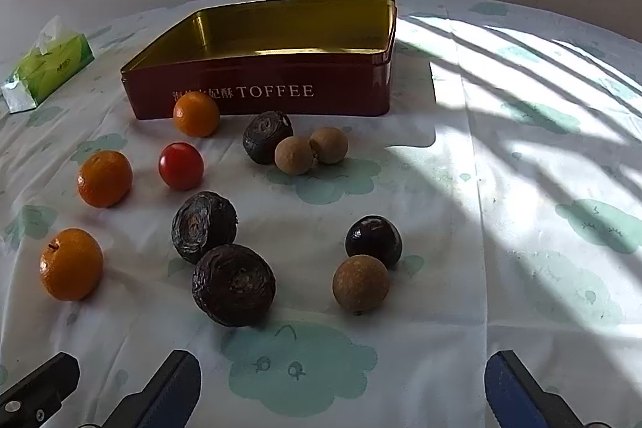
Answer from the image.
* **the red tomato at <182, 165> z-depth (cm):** 21.7
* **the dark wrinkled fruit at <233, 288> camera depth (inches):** 6.2
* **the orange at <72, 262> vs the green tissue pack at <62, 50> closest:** orange
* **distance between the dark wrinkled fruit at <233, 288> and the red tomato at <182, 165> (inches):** 4.1
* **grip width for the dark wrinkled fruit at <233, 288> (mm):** 37
